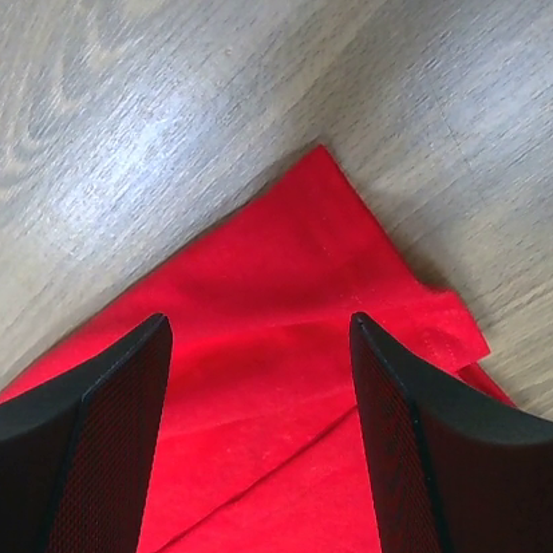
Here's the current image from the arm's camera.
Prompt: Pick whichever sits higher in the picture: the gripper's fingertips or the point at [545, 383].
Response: In the picture, the gripper's fingertips appear higher than the point at [545, 383].

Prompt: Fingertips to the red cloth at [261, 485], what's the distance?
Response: 6.0 inches away.

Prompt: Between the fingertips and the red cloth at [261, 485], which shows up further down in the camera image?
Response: The red cloth at [261, 485] is further down in the camera image.

